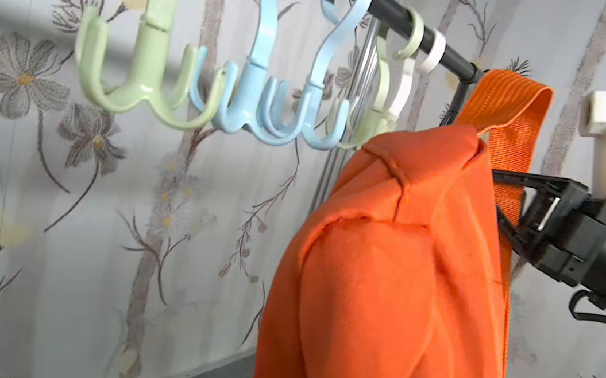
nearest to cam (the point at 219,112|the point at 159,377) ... the point at 219,112
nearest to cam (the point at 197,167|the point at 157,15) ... the point at 157,15
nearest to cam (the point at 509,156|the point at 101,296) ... the point at 509,156
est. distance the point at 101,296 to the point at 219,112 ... 56.9 centimetres
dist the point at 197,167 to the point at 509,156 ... 56.2 centimetres
